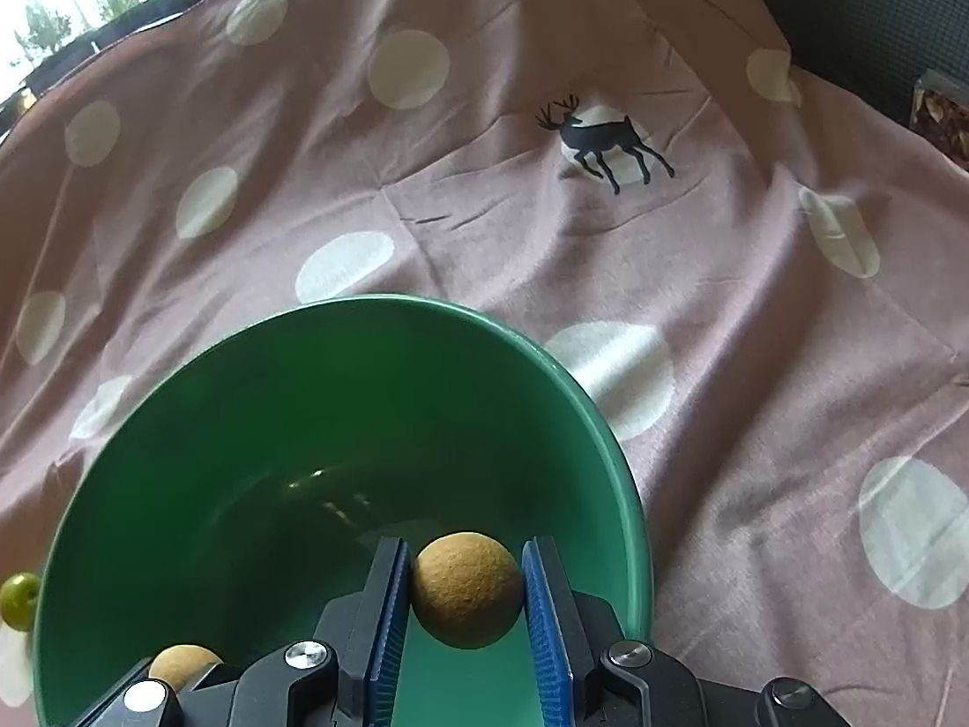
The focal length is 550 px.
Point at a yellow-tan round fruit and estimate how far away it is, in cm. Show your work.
Position in the image: (469, 589)
Edges: (459, 648), (475, 532)
Span in the image = sqrt((475 - 459)^2 + (648 - 532)^2) = 117 px
True span: about 2.5 cm
Distance = focal length * true span / span in the image = 550 * 2.5 / 117 = 11.8 cm
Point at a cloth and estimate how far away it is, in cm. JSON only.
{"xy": [885, 407], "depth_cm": 20.1}
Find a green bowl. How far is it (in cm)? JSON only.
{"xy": [239, 502], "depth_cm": 22.2}
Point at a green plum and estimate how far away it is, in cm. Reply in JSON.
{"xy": [18, 594], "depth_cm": 21.9}
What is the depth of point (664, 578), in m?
0.184
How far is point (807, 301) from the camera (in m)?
0.240
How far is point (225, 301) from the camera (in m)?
0.343
